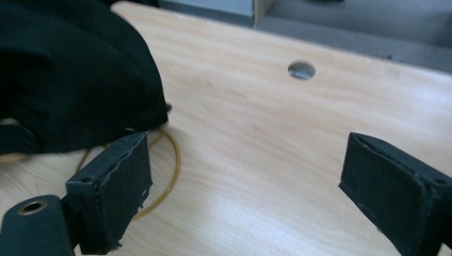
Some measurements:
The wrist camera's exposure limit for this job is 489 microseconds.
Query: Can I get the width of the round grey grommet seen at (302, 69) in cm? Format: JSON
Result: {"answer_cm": 5.0}
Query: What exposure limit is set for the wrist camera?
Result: 489 microseconds
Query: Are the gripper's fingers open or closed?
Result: The gripper's fingers are open, with a wide gap between them.
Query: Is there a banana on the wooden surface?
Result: No, there isn't.
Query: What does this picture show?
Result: A gripper's two black fingers reach over a light wooden surface with a dark cloth-like item, a thin tan cord and a small round metallic fitting on it.
